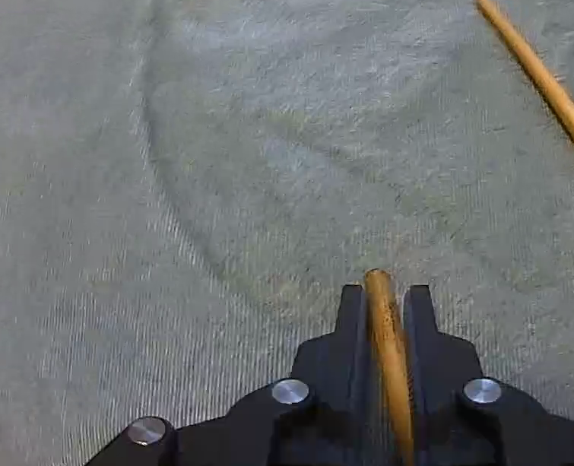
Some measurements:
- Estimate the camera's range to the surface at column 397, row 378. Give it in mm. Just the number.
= 120
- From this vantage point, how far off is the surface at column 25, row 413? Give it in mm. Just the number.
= 138
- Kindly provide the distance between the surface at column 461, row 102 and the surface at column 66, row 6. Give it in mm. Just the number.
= 187
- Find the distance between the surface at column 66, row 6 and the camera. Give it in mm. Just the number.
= 191
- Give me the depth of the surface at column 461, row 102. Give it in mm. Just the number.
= 144
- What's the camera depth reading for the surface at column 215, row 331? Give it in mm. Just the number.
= 136
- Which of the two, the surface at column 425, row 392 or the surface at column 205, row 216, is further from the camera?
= surface at column 205, row 216
